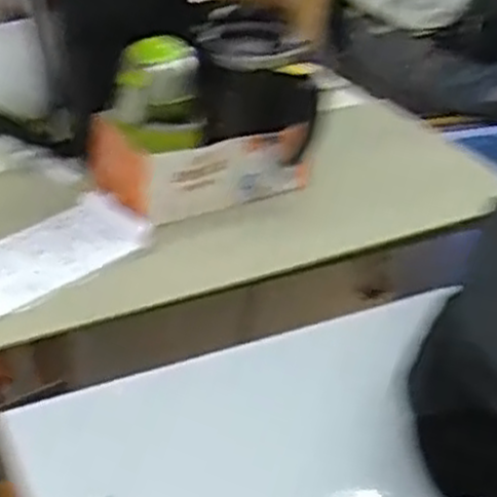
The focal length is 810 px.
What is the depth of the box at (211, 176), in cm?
75.8
